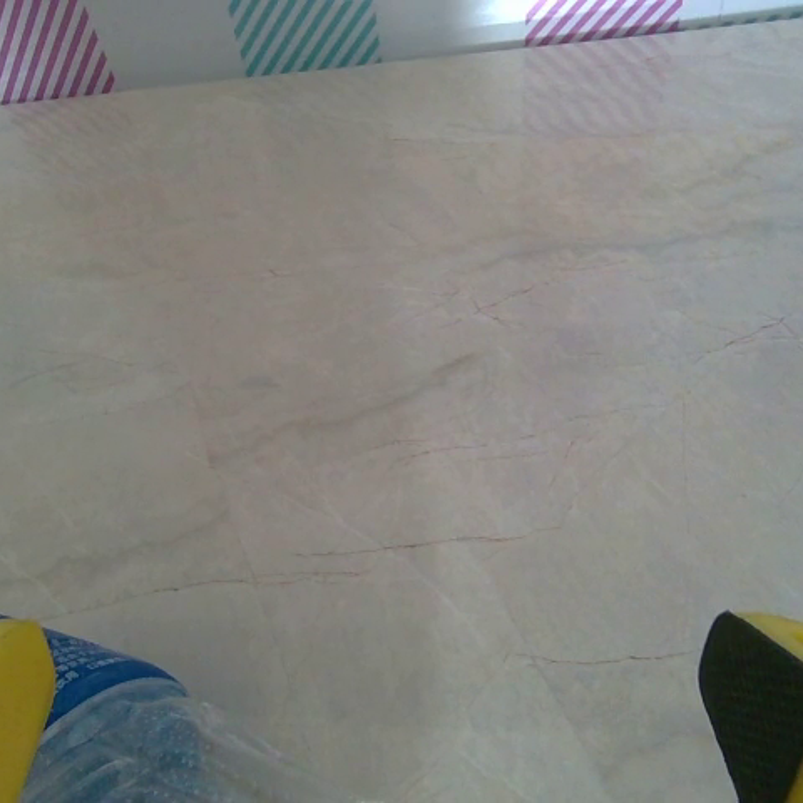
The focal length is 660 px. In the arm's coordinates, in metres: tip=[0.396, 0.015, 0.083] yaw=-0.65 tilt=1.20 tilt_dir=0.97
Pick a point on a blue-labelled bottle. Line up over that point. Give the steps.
Blue-labelled bottle: pixel (91, 720)
Going straight down, the gripper lands at: (417, 776)
Error right in the picture ~ -0.051 m
Error up in the picture ~ -0.002 m
Picture right, in the arm's axes = (cos(yaw), sin(yaw)) = (cos(-0.65), sin(-0.65)) = (0.796, -0.605)
Picture up, in the arm's axes = (-sin(yaw), cos(yaw)) = (0.605, 0.796)
Move = error right * picture right + error up * picture up = -0.051 * (0.796, -0.605) + (-0.002) * (0.605, 0.796) = (-0.042, 0.029) m
Goal = tip + move = (0.396, 0.015) + (-0.042, 0.029) = (0.354, 0.044) m
Length of the move = sqrt((-0.042)**2 + 0.029**2) = 0.051 m
Lined up to begin with (within 0.02 m)? 0.051 >= 0.02, so no
